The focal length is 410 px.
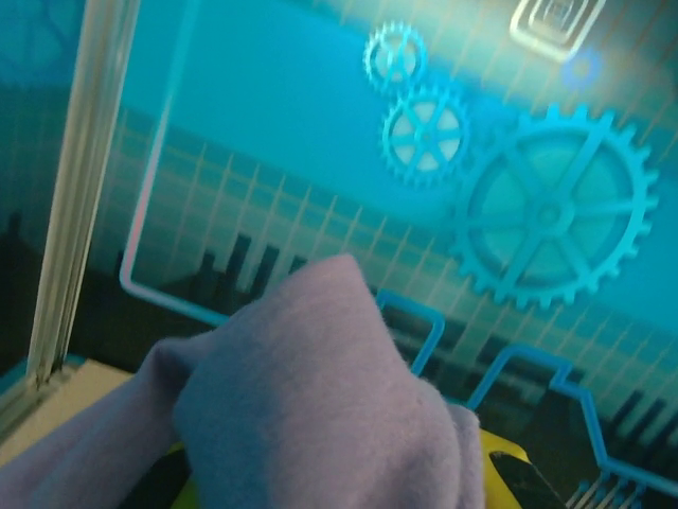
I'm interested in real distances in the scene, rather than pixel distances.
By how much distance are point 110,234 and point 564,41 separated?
2.140 ft

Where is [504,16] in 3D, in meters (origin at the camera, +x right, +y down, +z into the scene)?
(0.198, -0.283, 0.486)

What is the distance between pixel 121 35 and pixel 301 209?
30.3 cm

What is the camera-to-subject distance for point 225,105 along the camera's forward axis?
530 mm

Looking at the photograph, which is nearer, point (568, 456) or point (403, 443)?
point (403, 443)

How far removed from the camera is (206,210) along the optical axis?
22.76 inches

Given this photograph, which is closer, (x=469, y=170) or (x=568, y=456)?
(x=469, y=170)

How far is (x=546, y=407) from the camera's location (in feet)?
2.209

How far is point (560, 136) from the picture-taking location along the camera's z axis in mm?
532

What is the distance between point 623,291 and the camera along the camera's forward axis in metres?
0.602

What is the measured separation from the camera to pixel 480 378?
25.91 inches

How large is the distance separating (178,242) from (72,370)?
0.271m

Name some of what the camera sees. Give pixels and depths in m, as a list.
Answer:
- purple t-shirt [317, 403]: 0.065 m

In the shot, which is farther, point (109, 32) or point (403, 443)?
point (109, 32)

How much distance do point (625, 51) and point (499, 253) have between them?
0.288 meters

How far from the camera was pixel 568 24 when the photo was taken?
1.597 ft

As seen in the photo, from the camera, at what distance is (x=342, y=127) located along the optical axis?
0.536m

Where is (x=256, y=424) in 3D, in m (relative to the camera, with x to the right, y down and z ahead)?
(-0.013, 0.026, 0.063)
